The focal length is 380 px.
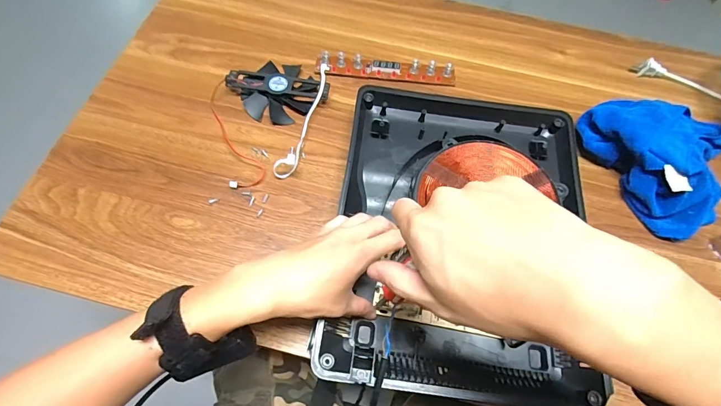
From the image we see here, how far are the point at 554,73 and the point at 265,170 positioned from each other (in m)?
0.470

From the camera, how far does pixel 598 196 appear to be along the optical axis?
1.647 feet

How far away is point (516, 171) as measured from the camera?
0.439m

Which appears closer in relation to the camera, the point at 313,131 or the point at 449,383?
the point at 449,383

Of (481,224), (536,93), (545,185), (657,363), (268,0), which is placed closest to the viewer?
(657,363)

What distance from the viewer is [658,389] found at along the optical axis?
0.500 feet

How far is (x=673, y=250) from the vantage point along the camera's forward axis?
0.472m

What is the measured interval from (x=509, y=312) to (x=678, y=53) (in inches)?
28.41

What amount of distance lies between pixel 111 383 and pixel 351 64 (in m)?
0.473

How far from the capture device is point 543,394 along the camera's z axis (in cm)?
36.3

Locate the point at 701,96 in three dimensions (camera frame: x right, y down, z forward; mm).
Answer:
(531, -166, 588)

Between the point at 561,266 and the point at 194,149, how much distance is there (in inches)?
18.26

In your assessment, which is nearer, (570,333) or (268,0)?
(570,333)

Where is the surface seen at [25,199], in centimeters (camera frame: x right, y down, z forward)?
(-40.3, -0.4, 45.9)

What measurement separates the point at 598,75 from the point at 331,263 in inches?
21.56

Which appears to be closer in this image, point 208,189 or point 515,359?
point 515,359

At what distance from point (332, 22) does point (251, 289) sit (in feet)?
1.596

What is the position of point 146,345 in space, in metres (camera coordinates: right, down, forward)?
(-0.157, 0.104, 0.280)

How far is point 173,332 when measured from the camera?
283 millimetres

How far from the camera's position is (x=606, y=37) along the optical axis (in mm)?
642

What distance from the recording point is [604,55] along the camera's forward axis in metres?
0.615

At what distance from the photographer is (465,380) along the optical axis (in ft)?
1.249

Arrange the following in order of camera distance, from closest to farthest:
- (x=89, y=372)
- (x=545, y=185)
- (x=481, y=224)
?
1. (x=481, y=224)
2. (x=89, y=372)
3. (x=545, y=185)
